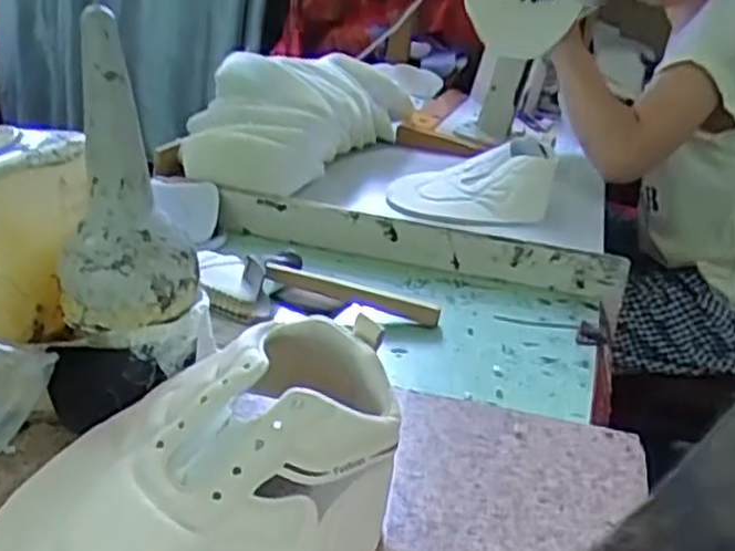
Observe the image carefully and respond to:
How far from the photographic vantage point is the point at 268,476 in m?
0.400

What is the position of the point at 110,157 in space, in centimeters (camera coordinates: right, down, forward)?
(-15.4, -7.1, 47.0)

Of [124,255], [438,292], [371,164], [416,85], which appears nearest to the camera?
[124,255]

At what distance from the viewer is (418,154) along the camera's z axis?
114.4cm

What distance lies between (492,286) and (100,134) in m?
0.463

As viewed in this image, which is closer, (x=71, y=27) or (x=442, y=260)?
(x=442, y=260)

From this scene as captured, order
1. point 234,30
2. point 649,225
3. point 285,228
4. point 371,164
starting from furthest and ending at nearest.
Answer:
point 234,30 → point 649,225 → point 371,164 → point 285,228

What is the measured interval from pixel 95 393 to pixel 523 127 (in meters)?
1.026

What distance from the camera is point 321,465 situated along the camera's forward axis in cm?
40.9

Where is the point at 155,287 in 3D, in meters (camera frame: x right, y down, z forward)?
(-0.130, 0.007, 0.481)

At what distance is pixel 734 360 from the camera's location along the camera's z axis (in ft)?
3.918

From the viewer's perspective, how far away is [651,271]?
4.018ft

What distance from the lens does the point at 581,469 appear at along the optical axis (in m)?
0.503

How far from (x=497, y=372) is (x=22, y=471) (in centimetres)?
36.7

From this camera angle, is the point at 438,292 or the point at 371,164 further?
the point at 371,164

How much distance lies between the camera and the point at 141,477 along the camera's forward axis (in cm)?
40.5

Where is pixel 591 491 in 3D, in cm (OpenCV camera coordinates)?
(13.9, 13.5, 48.7)

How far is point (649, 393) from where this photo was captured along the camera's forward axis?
1.276 m

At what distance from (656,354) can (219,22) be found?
138.6 centimetres

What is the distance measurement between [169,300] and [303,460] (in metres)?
0.147

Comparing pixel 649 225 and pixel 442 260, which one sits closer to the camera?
pixel 442 260

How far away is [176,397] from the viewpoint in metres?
0.442

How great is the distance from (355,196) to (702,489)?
32.09 inches
